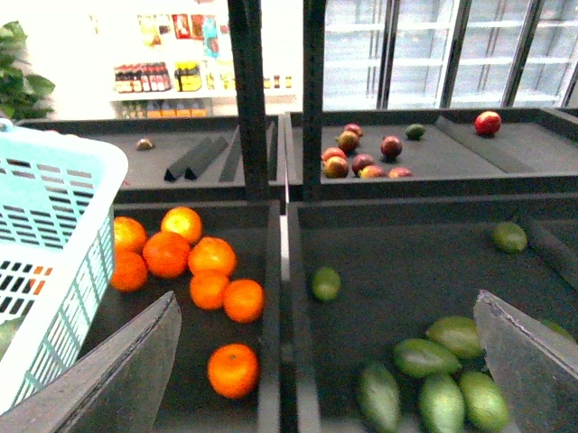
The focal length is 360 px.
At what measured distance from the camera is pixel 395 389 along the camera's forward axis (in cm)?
50.6

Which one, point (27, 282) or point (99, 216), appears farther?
point (27, 282)

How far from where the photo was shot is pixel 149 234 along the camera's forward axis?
0.78 meters

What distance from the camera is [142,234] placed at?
66.3 centimetres

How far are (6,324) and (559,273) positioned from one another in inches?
38.19

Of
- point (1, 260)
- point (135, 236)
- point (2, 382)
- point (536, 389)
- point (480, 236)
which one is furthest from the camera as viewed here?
point (480, 236)

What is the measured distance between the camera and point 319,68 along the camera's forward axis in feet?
2.40

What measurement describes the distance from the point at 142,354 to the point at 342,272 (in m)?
0.73

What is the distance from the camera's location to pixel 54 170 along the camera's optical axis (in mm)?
634

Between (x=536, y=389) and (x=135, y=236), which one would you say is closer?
(x=536, y=389)

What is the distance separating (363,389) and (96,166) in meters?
0.45

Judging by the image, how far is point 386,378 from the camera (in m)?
0.51

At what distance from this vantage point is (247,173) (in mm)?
845

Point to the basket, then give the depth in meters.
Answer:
[54,244], 0.506 meters

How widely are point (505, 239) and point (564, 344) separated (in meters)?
0.88

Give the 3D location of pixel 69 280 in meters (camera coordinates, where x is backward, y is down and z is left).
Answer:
(-0.292, 0.048, 0.181)

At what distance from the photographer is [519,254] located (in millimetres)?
835

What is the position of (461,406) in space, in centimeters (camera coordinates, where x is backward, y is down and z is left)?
(-47.4, 24.7, -22.9)
